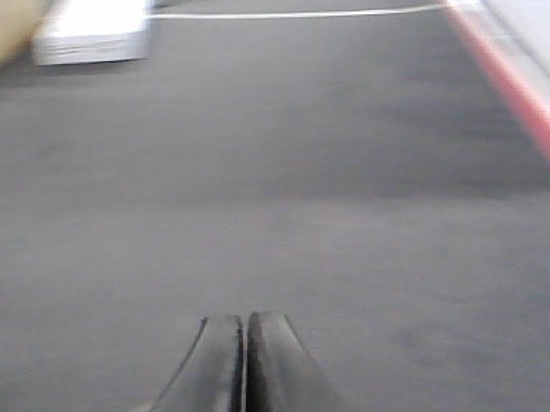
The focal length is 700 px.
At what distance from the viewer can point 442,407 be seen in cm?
45.4

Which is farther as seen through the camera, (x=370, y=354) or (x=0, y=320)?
(x=0, y=320)

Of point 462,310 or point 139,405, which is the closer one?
point 139,405

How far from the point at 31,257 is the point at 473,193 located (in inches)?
16.50

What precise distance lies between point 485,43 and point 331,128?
41.3 cm

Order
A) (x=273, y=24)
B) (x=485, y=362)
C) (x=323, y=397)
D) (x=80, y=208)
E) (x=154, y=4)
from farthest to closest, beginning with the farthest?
(x=154, y=4) > (x=273, y=24) > (x=80, y=208) > (x=485, y=362) > (x=323, y=397)

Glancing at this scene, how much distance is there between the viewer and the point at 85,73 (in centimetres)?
106.0

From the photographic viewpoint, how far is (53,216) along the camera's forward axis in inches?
26.34

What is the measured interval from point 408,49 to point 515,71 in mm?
186

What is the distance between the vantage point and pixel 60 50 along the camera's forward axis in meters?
1.088

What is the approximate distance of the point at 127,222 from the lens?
659 mm

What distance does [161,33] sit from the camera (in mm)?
1244

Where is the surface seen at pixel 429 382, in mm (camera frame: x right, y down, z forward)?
(102, 117, 472)

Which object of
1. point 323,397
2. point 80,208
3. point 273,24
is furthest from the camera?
point 273,24

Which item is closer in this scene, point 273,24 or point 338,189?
point 338,189

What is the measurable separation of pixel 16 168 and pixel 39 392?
36.8 centimetres

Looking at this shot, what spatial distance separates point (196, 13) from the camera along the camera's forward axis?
4.502 ft

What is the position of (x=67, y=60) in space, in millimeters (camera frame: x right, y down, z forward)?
(-329, -232, 1097)

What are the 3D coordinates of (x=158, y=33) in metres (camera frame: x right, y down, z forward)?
(-0.209, -0.310, 1.245)

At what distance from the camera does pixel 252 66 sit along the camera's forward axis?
106.8cm

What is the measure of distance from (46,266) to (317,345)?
0.247 meters

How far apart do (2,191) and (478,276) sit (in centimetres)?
47.4

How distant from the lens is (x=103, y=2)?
4.118ft
